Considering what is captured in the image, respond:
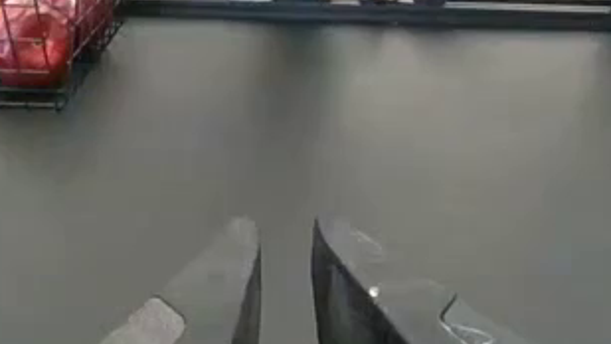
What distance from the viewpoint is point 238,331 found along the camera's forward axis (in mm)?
69

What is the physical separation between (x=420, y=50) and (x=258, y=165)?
0.274 meters

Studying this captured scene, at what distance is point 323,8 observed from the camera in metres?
0.713

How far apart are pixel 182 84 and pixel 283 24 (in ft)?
0.604

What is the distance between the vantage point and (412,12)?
0.722 m

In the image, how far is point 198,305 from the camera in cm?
7.3

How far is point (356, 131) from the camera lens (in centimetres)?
49.5

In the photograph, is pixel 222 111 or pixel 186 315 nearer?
pixel 186 315

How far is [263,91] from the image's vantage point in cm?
54.8

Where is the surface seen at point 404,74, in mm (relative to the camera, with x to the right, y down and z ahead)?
(88, -90, 592)

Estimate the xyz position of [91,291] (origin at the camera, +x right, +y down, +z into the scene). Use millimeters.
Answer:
(-110, 61, 322)

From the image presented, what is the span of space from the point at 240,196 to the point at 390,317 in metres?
0.343

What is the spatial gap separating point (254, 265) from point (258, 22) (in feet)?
2.090

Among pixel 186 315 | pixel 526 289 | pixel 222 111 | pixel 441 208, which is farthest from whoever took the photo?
pixel 222 111

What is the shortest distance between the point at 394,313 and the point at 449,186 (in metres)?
0.374

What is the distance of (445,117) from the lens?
1.714 ft

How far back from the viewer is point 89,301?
0.315 meters

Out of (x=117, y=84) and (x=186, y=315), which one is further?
(x=117, y=84)

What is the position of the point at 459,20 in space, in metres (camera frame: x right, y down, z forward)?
(0.168, -0.168, 0.723)

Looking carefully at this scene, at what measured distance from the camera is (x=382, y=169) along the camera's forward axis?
0.452 m

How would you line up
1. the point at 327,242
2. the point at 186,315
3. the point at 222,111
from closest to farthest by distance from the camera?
the point at 186,315 < the point at 327,242 < the point at 222,111

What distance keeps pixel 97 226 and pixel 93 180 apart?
0.054m

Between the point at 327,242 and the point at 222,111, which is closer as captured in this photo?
the point at 327,242
